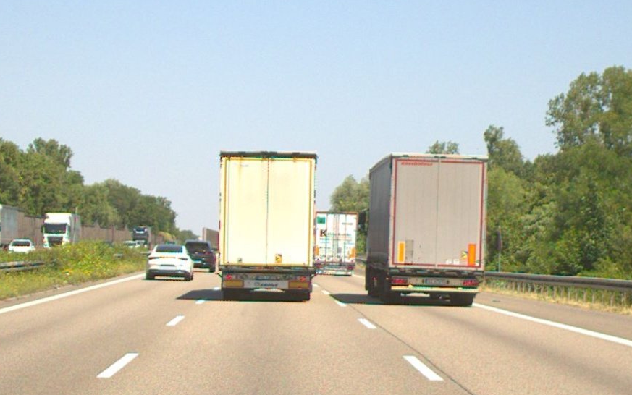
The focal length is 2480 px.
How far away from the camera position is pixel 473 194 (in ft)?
212

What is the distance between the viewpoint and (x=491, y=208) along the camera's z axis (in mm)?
64508

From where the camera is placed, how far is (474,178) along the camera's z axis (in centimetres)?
6450

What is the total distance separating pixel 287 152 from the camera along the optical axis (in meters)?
65.1

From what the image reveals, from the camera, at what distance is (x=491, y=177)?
2539 inches

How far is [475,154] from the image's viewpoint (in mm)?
64347

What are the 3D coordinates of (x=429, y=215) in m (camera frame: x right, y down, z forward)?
(2.95, 0.48, 64.49)

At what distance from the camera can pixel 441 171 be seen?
6452 centimetres

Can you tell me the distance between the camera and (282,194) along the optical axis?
2570 inches

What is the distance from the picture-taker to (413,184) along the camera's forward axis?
64.3 meters
